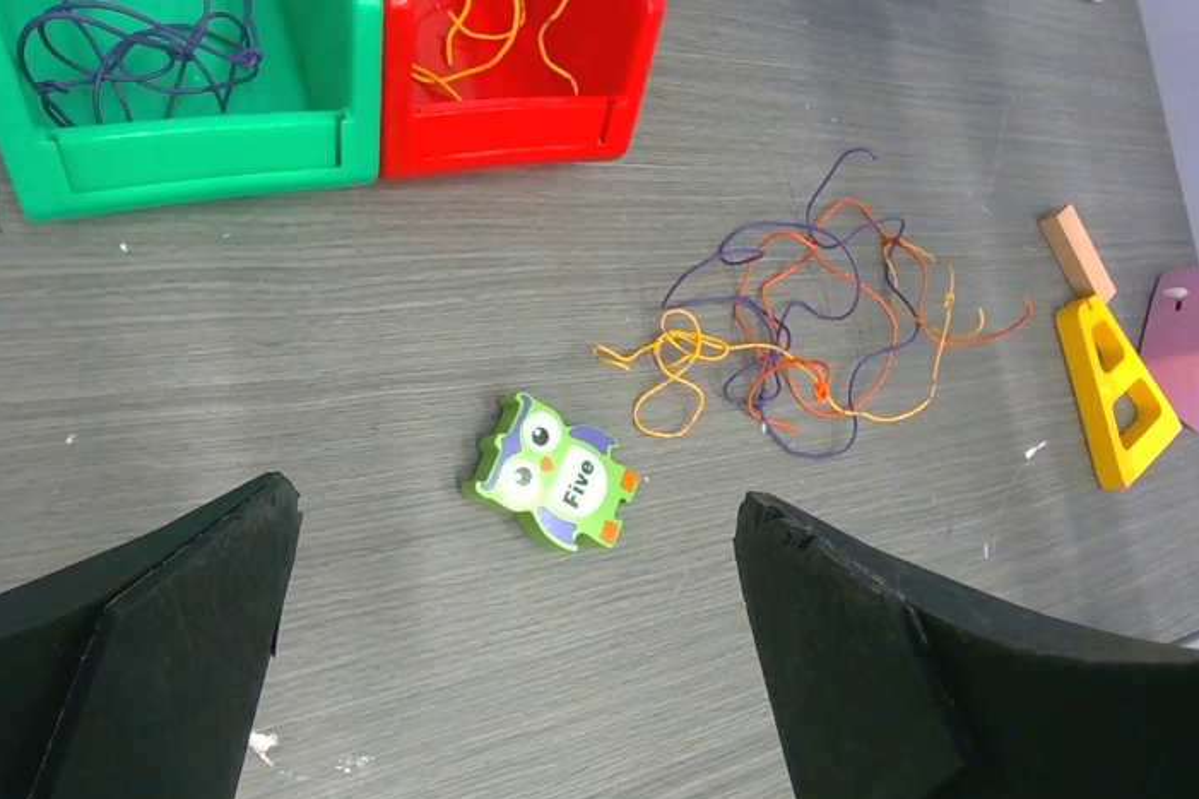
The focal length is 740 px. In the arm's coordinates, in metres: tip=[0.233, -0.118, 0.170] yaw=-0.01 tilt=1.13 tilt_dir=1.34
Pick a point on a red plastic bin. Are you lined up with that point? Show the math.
Red plastic bin: pixel (517, 120)
Spot straight below the gripper: (349, 534)
Error right in the picture ≈ 0.050 m
Error up in the picture ≈ 0.168 m
Picture right, in the arm's axes = (cos(yaw), sin(yaw)) = (cos(-0.01), sin(-0.01)) = (1.000, -0.010)
Picture up, in the arm's axes = (-sin(yaw), cos(yaw)) = (0.010, 1.000)
Move = error right · picture right + error up · picture up = 0.050 · (1.000, -0.010) + 0.168 · (0.010, 1.000) = (0.052, 0.168) m
Target = tip + move = (0.233, -0.118) + (0.052, 0.168) = (0.285, 0.050) m
Distance to move = √(0.052² + 0.168²) = 0.176 m
Lined up (within 0.02 m)? 0.176 ≥ 0.02, so no
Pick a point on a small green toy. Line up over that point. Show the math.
Small green toy: pixel (553, 478)
Spot straight below the gripper: (349, 534)
Error right in the picture ≈ 0.080 m
Error up in the picture ≈ 0.024 m
Picture right, in the arm's axes = (cos(yaw), sin(yaw)) = (cos(-0.01), sin(-0.01)) = (1.000, -0.010)
Picture up, in the arm's axes = (-sin(yaw), cos(yaw)) = (0.010, 1.000)
Move = error right · picture right + error up · picture up = 0.080 · (1.000, -0.010) + 0.024 · (0.010, 1.000) = (0.080, 0.023) m
Target = tip + move = (0.233, -0.118) + (0.080, 0.023) = (0.313, -0.095) m
Distance to move = √(0.080² + 0.023²) = 0.083 m
Lined up to begin with (within 0.02 m)? 0.083 ≥ 0.02, so no
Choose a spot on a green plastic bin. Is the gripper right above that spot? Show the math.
Green plastic bin: pixel (291, 141)
Spot straight below the gripper: (349, 534)
Error right in the picture ≈ -0.037 m
Error up in the picture ≈ 0.136 m
Picture right, in the arm's axes = (cos(yaw), sin(yaw)) = (cos(-0.01), sin(-0.01)) = (1.000, -0.010)
Picture up, in the arm's axes = (-sin(yaw), cos(yaw)) = (0.010, 1.000)
Move = error right · picture right + error up · picture up = -0.037 · (1.000, -0.010) + 0.136 · (0.010, 1.000) = (-0.036, 0.136) m
Target = tip + move = (0.233, -0.118) + (-0.036, 0.136) = (0.197, 0.018) m
Distance to move = √((-0.036)² + 0.136²) = 0.141 m
Lined up (within 0.02 m)? 0.141 ≥ 0.02, so no
